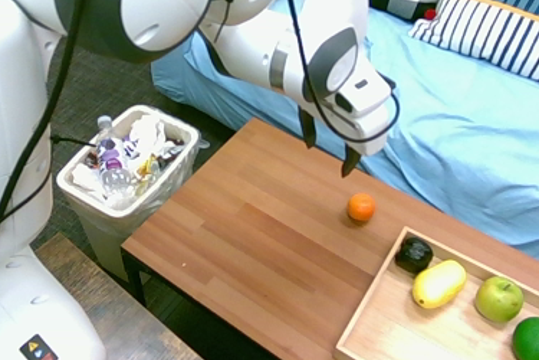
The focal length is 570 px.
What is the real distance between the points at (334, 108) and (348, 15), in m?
0.178
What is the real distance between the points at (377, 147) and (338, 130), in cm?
6.8
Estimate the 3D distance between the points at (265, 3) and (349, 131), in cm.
36.9
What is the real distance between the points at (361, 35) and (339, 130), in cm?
16.5
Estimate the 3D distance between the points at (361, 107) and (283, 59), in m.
0.149
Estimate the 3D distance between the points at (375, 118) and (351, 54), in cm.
12.5
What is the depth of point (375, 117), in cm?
79.6
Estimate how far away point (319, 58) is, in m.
0.680
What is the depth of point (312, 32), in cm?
69.0
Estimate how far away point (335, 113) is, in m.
0.852
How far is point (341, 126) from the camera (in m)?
0.854
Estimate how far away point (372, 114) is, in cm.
79.5
